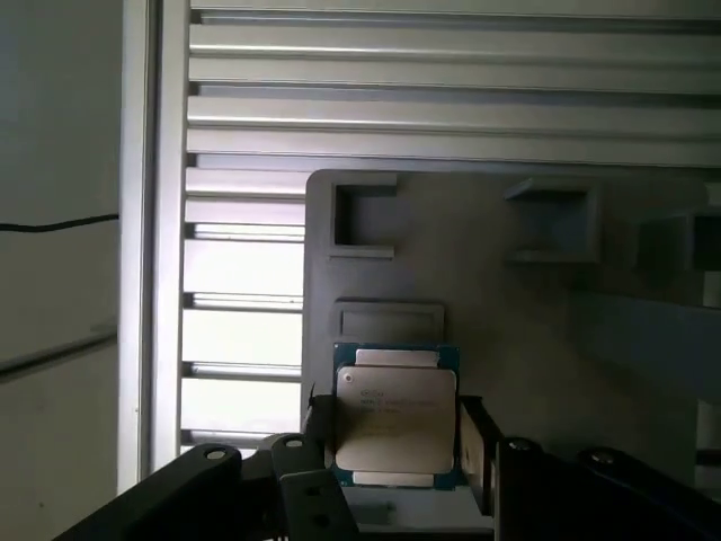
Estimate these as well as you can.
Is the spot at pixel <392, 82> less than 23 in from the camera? yep
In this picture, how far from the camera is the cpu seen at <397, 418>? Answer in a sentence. The camera is separated from the cpu seen at <397, 418> by 6.1 in.
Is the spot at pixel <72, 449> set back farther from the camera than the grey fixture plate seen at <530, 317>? yep
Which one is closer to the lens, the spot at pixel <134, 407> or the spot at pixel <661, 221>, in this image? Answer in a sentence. Of the spot at pixel <134, 407> and the spot at pixel <661, 221>, nearest the camera position is the spot at pixel <661, 221>.
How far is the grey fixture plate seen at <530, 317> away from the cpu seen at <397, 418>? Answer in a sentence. As the crow flies, the grey fixture plate seen at <530, 317> to the cpu seen at <397, 418> is 4.7 in.
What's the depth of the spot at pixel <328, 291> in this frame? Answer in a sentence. The z-distance from the camera to the spot at pixel <328, 291> is 9.6 in.
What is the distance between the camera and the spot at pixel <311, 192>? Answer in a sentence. From where the picture was taken, the spot at pixel <311, 192> is about 9.6 in away.
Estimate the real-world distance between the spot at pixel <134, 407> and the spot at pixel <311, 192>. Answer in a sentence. In the real scene, the spot at pixel <134, 407> and the spot at pixel <311, 192> are separated by 6.3 in, point to point.
